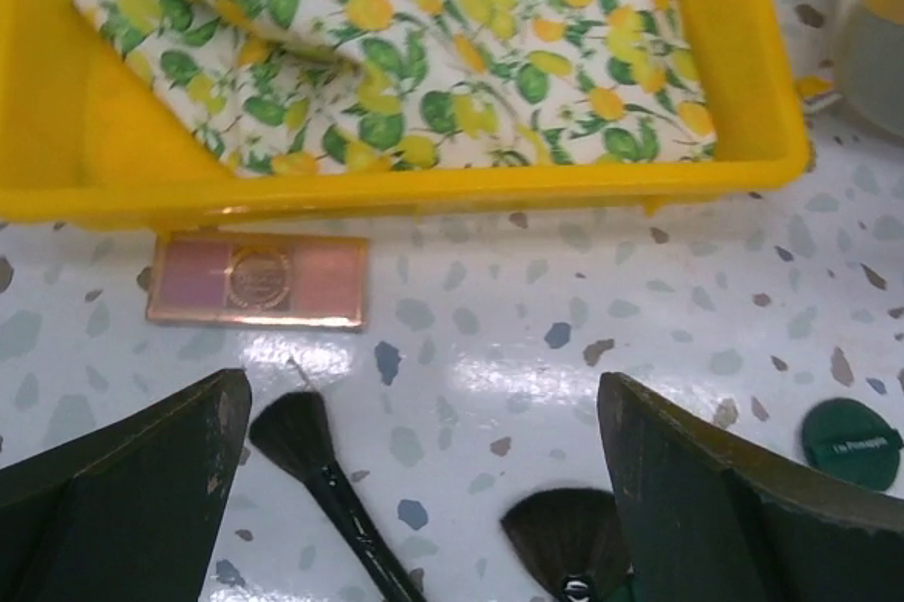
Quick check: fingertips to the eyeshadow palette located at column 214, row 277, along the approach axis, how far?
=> About 4.8 inches
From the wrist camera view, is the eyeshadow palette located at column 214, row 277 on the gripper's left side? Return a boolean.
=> True
